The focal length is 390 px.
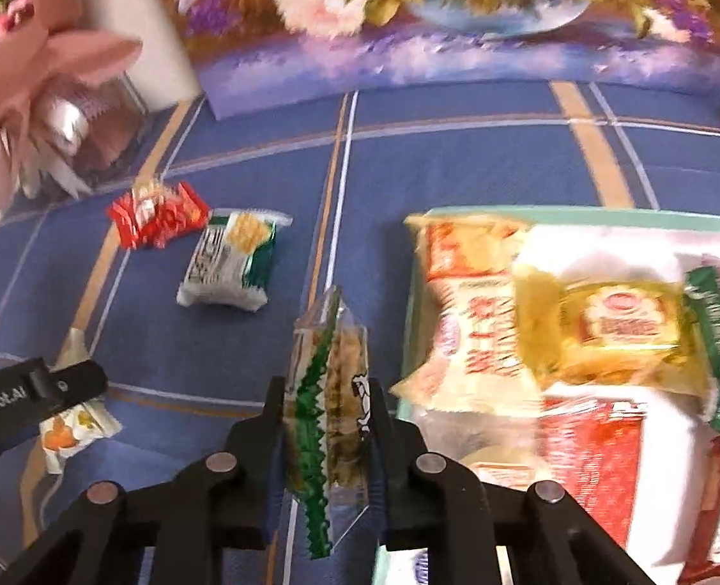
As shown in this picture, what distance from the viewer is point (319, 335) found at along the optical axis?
0.340ft

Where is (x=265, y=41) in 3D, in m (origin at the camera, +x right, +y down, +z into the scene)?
(-0.085, -0.240, 0.312)

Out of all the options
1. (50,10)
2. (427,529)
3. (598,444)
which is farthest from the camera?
(50,10)

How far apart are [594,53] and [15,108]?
50.8 cm

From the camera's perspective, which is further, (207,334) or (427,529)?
(207,334)

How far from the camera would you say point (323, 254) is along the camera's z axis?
26.2 centimetres

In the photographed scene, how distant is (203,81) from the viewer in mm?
349

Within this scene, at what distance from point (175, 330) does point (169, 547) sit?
0.234 metres

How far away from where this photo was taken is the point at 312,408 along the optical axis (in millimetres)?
91

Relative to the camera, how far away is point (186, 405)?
228 mm

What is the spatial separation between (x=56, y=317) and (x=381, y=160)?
340 millimetres

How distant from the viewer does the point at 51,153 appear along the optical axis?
11.77 inches

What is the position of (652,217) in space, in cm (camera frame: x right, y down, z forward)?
(18.2, -4.4, 18.9)

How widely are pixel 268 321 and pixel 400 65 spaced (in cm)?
26.1

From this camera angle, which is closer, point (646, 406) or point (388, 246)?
point (646, 406)

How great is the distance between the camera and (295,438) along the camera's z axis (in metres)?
0.089

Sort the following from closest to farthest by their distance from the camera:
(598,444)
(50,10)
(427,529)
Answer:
(427,529)
(598,444)
(50,10)

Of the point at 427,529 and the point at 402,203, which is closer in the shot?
the point at 427,529

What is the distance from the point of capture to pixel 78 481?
0.212m

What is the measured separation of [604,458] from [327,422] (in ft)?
0.484

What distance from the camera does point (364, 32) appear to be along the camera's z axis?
0.982 feet

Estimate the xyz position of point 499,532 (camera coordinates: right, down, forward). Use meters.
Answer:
(0.030, 0.048, 0.065)

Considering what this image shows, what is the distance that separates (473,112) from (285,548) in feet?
1.126
